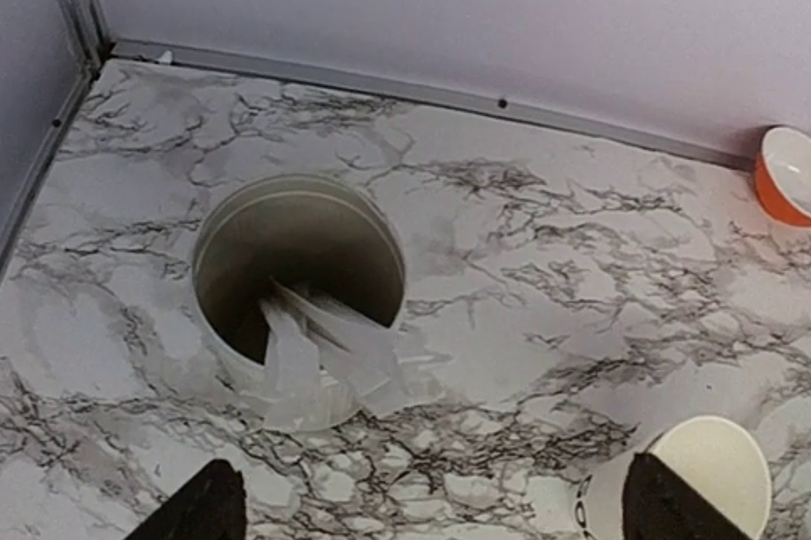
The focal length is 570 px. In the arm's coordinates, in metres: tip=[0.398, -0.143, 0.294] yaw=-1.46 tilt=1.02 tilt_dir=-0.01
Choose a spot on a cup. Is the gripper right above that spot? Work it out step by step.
Cup: pixel (714, 453)
Where the gripper would land: (352, 512)
Offset right in the picture: about 0.195 m
Offset up in the picture: about 0.019 m
Picture right, in the arm's axes = (cos(yaw), sin(yaw)) = (cos(-1.46), sin(-1.46)) = (0.111, -0.994)
Picture up, in the arm's axes = (-sin(yaw), cos(yaw)) = (0.994, 0.111)
Move = offset right * picture right + offset up * picture up = 0.195 * (0.111, -0.994) + 0.019 * (0.994, 0.111) = (0.041, -0.192) m
New position = tip + move = (0.398, -0.143) + (0.041, -0.192) = (0.439, -0.335) m
Length of the move = sqrt(0.041^2 + (-0.192)^2) = 0.196 m
Lined up (within 0.02 m)? 0.196 >= 0.02, so no
